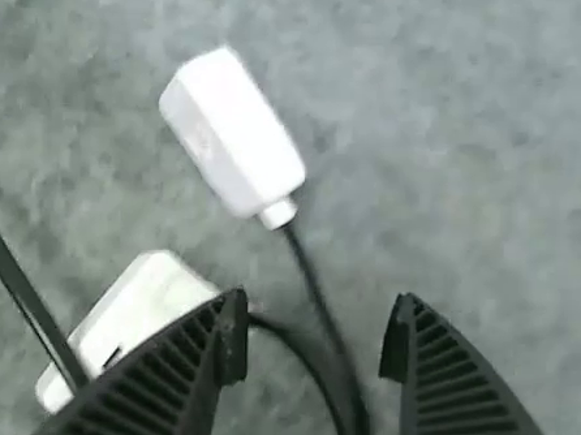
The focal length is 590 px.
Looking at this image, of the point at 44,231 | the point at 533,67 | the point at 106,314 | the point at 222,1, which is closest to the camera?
the point at 106,314

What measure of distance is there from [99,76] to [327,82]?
84mm

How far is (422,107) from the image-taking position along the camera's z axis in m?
0.24

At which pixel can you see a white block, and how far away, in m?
(128,313), 0.155 m

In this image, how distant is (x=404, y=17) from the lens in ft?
0.82

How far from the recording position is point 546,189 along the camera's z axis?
0.837ft

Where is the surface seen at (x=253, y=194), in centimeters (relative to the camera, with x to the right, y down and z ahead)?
(-1.1, -0.7, 18.1)

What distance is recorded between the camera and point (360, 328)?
204mm

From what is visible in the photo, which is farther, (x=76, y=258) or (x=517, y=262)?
(x=517, y=262)

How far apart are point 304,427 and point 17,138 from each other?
0.13 meters

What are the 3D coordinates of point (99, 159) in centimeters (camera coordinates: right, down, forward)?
(-6.0, -1.8, 18.6)

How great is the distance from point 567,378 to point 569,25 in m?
0.17

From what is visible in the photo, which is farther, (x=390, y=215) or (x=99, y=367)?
(x=390, y=215)

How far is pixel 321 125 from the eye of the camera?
221mm

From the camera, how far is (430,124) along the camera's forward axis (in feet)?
0.79

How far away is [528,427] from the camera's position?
85 mm

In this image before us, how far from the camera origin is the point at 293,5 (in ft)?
0.76

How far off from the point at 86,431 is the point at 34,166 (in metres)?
0.11
